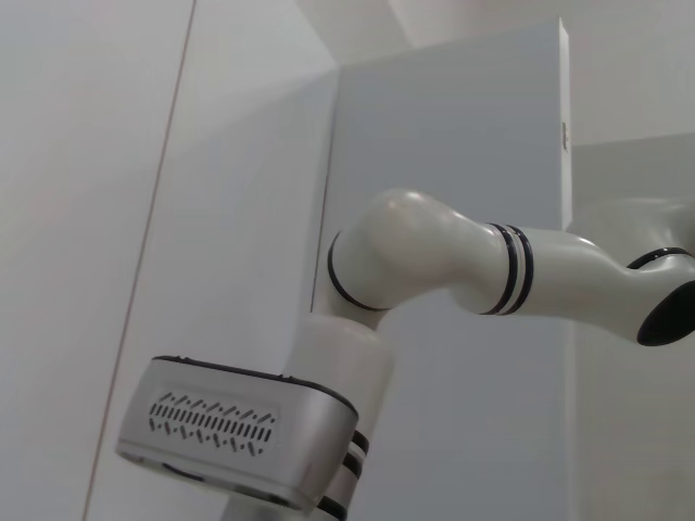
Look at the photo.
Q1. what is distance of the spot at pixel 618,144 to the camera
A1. 193.1 centimeters

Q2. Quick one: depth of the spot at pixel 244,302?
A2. 87.4 centimeters

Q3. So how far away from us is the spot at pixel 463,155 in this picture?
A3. 101.3 centimeters

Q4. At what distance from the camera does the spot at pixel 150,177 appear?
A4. 73.2 centimeters

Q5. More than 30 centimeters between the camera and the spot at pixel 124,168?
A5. yes

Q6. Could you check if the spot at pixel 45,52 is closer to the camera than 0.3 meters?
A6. no

